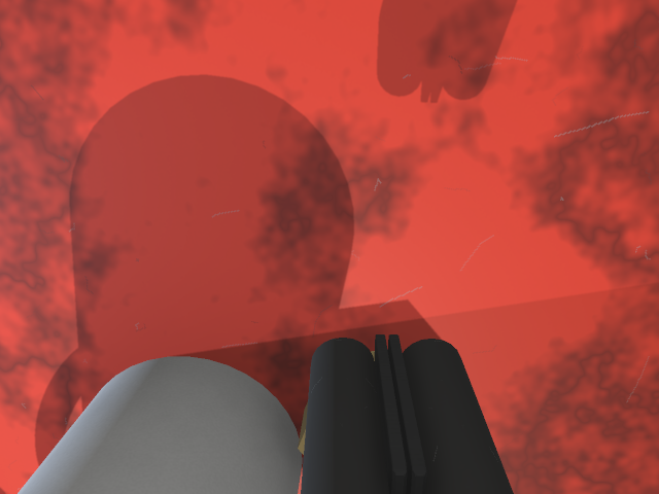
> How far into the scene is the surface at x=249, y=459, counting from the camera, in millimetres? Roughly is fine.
156
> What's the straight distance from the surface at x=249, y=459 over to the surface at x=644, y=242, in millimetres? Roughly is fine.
132
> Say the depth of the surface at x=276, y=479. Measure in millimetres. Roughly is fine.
163
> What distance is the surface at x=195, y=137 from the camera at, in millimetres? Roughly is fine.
163
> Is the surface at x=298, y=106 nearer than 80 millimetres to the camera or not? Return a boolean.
False
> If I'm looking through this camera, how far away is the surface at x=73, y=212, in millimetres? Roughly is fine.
172
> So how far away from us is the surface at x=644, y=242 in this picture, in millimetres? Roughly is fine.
165
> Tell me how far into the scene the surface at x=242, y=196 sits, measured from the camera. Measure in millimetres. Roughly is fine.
167
